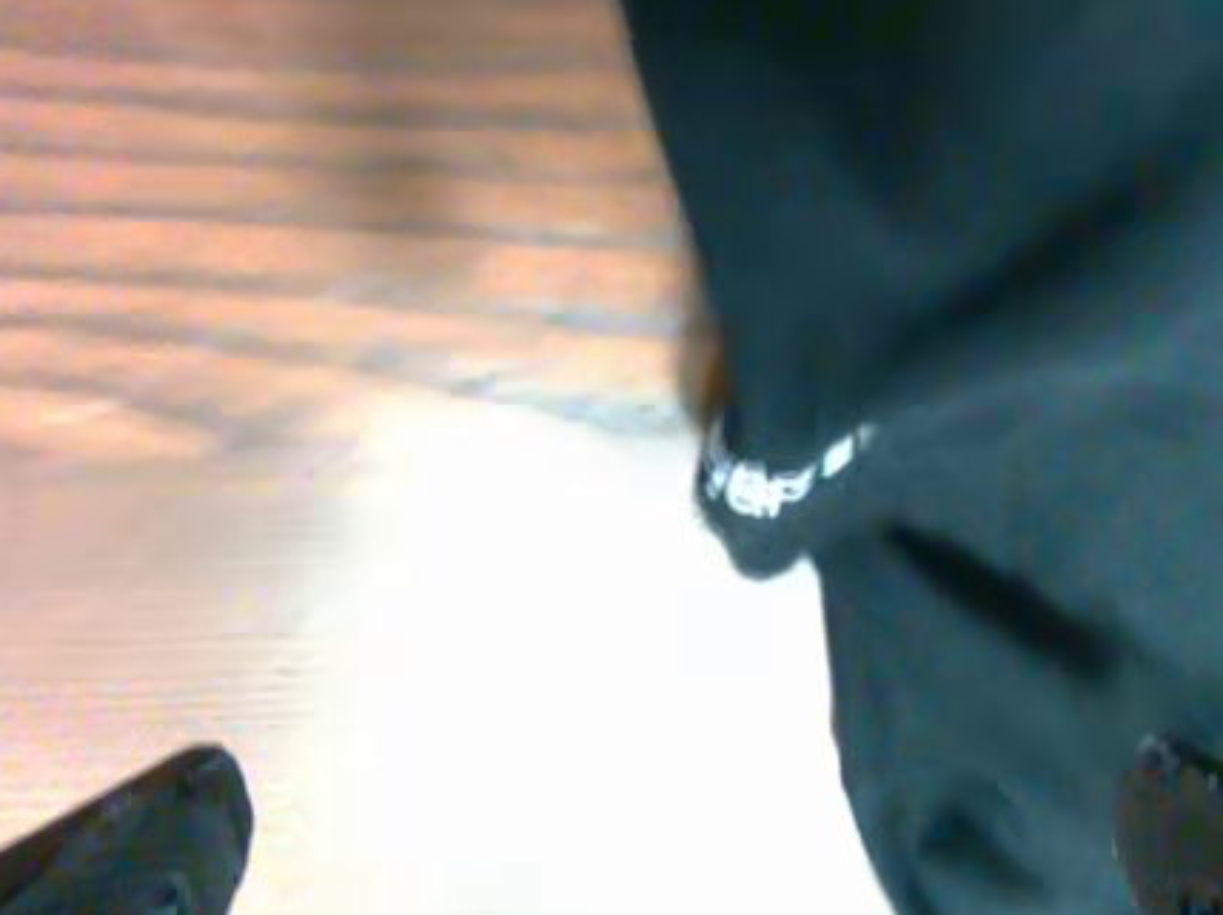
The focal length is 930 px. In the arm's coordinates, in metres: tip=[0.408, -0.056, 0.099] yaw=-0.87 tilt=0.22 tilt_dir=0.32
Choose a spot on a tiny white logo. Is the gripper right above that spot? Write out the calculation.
Tiny white logo: at (782, 488)
Where the gripper would land: (641, 496)
Offset right in the image ≈ 0.029 m
Offset up in the image ≈ 0.003 m
Image right, in the arm's axes = (cos(yaw), sin(yaw)) = (cos(-0.87), sin(-0.87)) = (0.645, -0.764)
Image up, in the arm's axes = (-sin(yaw), cos(yaw)) = (0.764, 0.645)
Move = offset right × image right + offset up × image up = 0.029 × (0.645, -0.764) + 0.003 × (0.764, 0.645) = (0.021, -0.020) m
Goal = tip + move = (0.408, -0.056) + (0.021, -0.020) = (0.429, -0.076) m
Distance to move = √(0.021² + (-0.020)²) = 0.029 m
Lined up (within 0.02 m)? 0.029 ≥ 0.02, so no
